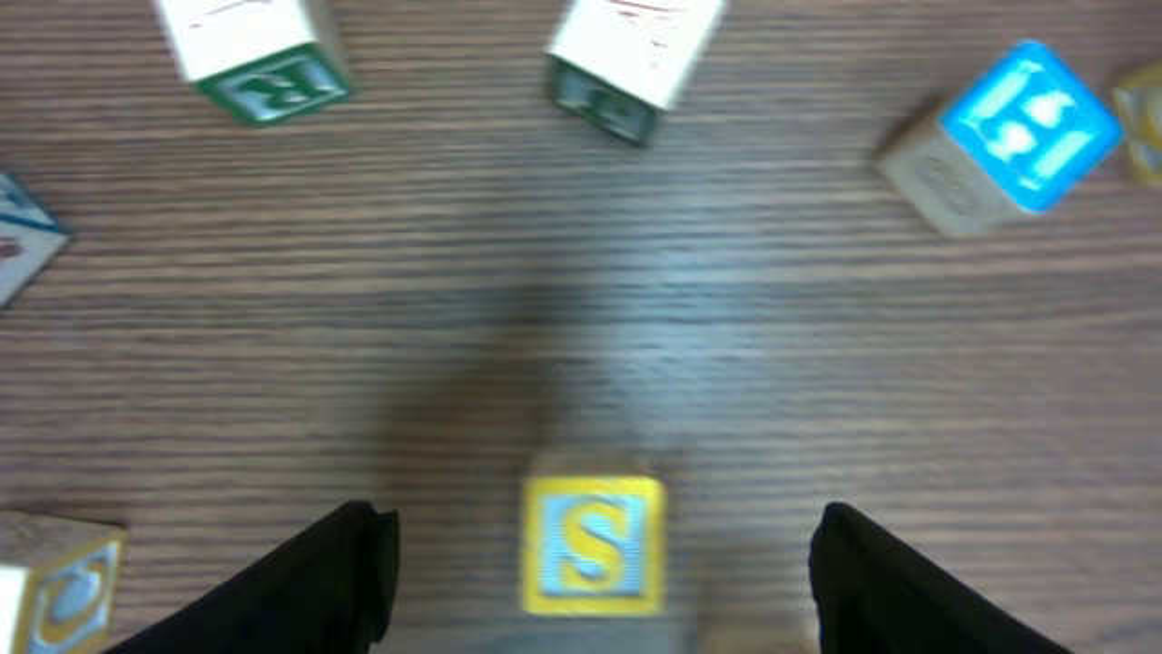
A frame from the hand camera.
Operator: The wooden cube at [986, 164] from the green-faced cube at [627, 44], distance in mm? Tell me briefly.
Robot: approx 87 millimetres
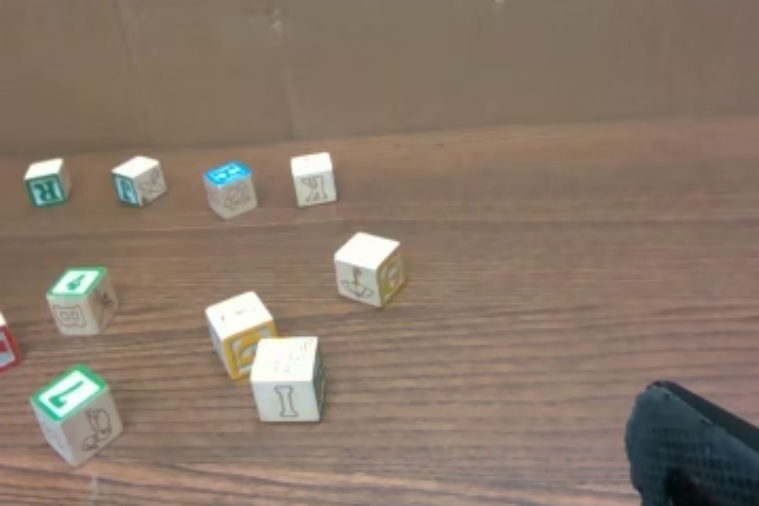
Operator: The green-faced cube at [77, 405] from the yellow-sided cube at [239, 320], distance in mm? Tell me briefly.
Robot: approx 91 millimetres
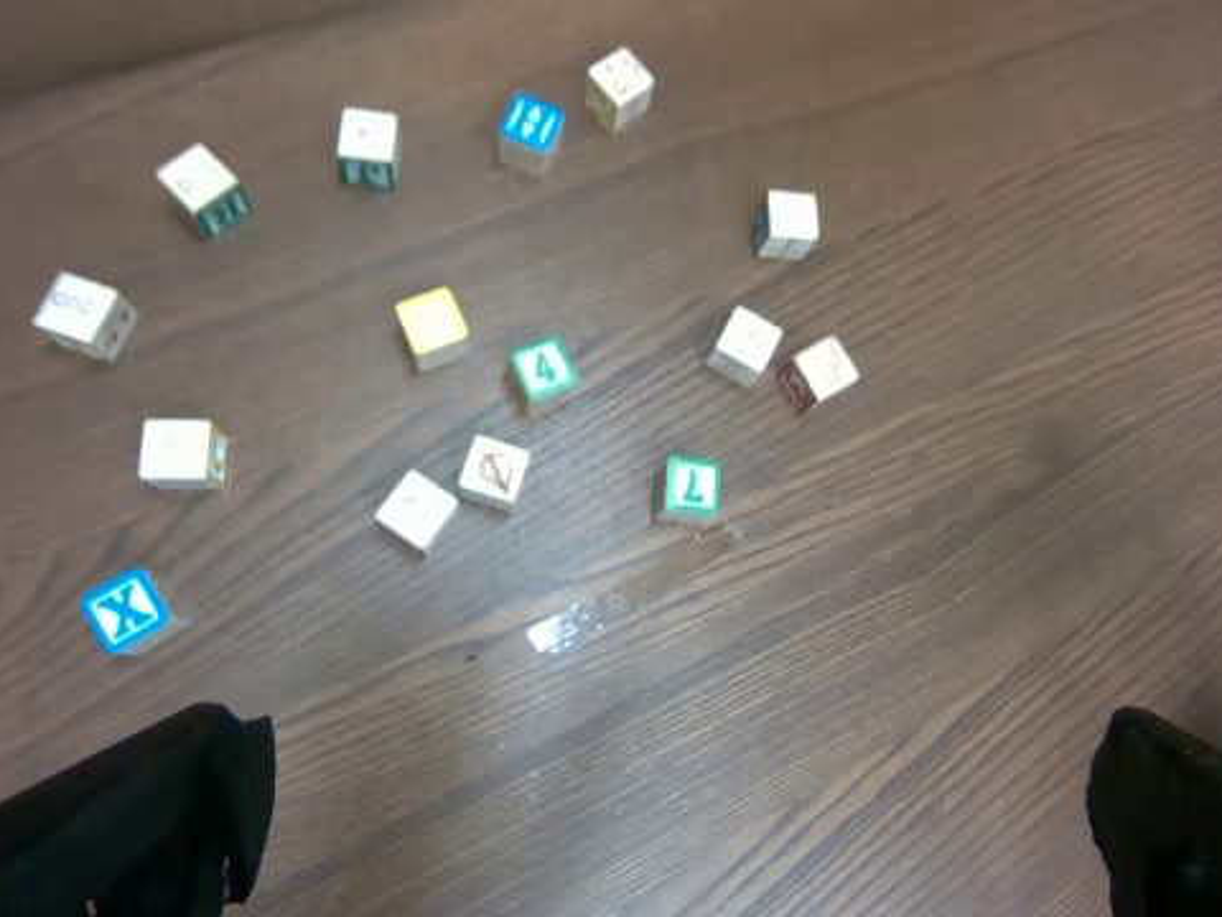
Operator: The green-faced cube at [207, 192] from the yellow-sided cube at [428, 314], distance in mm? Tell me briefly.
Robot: approx 133 millimetres
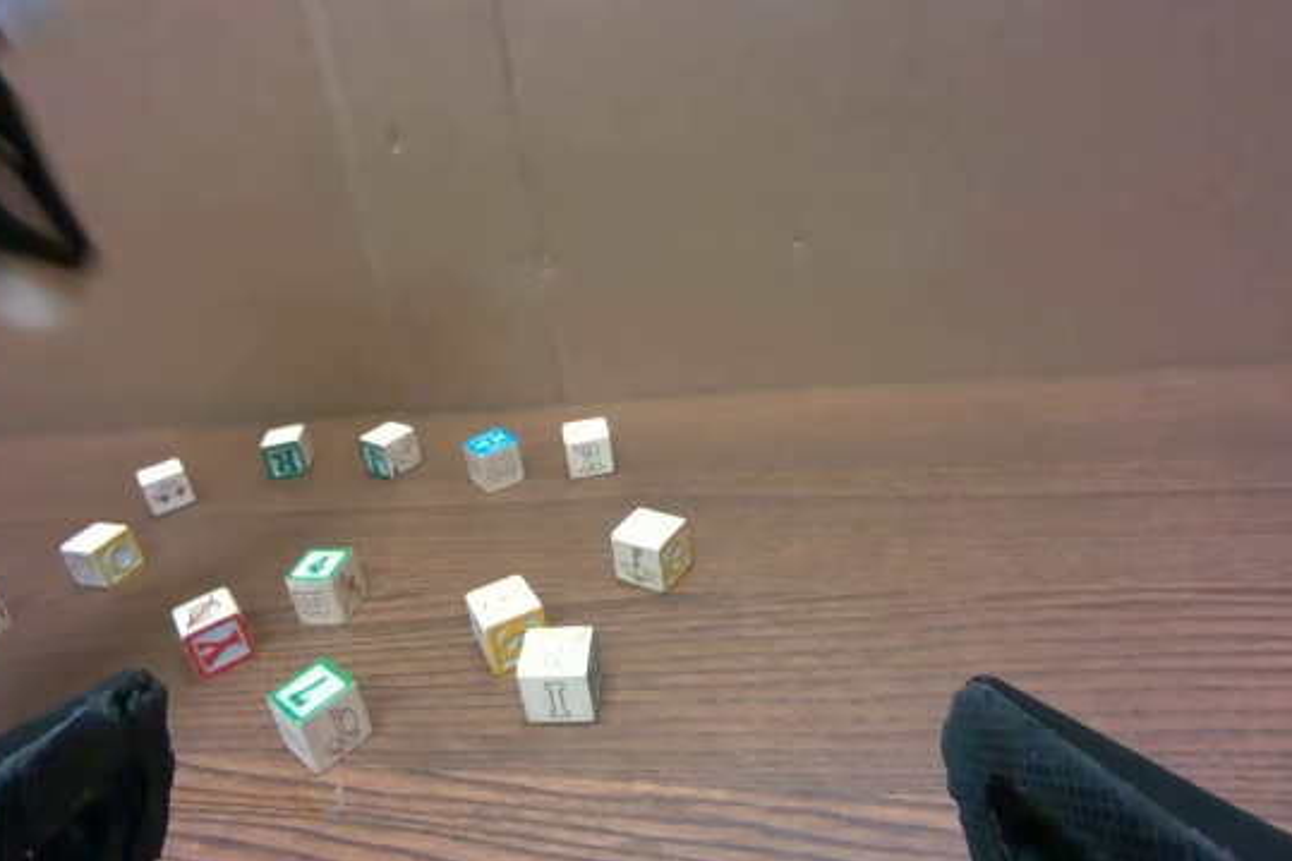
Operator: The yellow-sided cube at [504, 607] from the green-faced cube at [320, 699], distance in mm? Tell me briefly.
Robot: approx 90 millimetres
